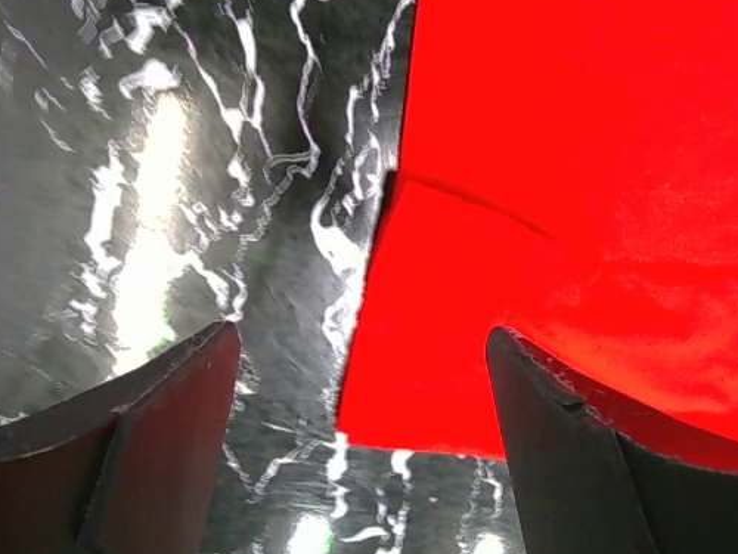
The z-distance from the camera to the spot at column 207, row 18 is 8.8 inches.
Measured from the camera, the spot at column 349, row 384 is 10.9 inches away.
Of the spot at column 636, row 115 and the spot at column 368, row 529, the one sitting further away is the spot at column 368, row 529.
From the viewpoint of this photo, the spot at column 337, row 166 is 9.8 inches away.
Measured in 3D, the distance from the spot at column 160, row 315 to the spot at column 207, row 18 is 5.0 inches.
From the look of it, the spot at column 160, row 315 is 10.2 inches from the camera.
Taking depth into account, the spot at column 368, row 529 and the spot at column 349, row 384 are 3.5 inches apart.
Relative to the camera, the spot at column 579, row 281 sits at a depth of 10.9 inches.
